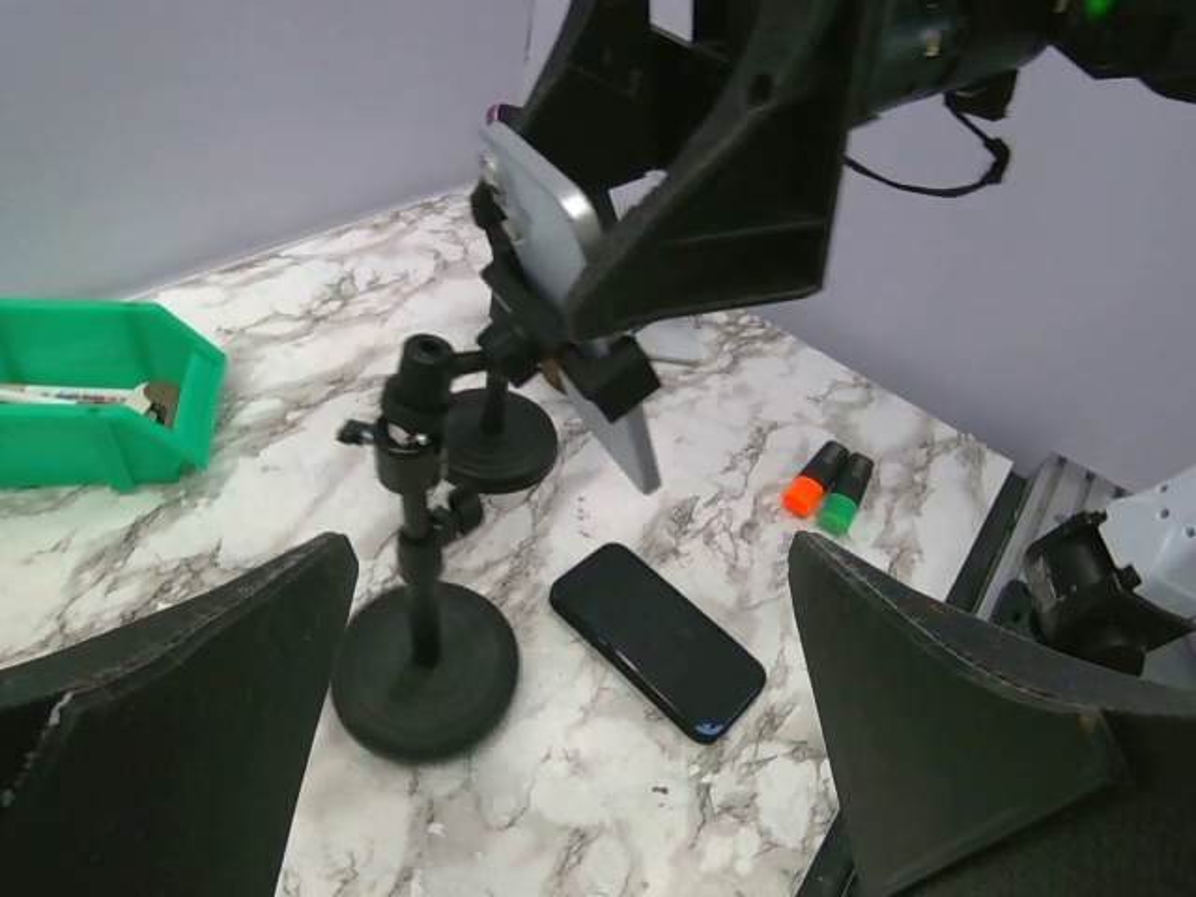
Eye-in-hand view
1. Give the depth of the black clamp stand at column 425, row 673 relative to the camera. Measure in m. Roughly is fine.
0.43 meters.
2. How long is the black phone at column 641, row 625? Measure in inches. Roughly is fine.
6 inches.
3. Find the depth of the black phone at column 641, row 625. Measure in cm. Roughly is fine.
50 centimeters.
